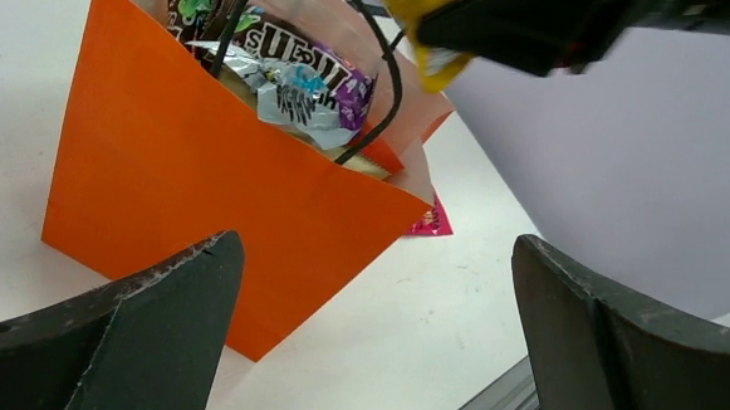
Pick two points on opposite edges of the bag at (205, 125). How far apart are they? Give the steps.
Actual size ≈ 20.0 cm
Endpoints: (80, 54), (400, 235)
Size in pixels = √((400 − 80)² + (235 − 54)²) = 368 px
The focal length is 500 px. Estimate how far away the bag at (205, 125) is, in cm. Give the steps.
Depth = focal length × actual size / size in pixels = 500 × 20.0 / 368 = 27.2 cm
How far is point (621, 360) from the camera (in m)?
0.078
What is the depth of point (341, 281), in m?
0.331
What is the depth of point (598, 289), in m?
0.096
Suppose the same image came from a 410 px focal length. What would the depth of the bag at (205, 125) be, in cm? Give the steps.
Depth = focal length × actual size / size in pixels = 410 × 20.0 / 368 = 22.3 cm
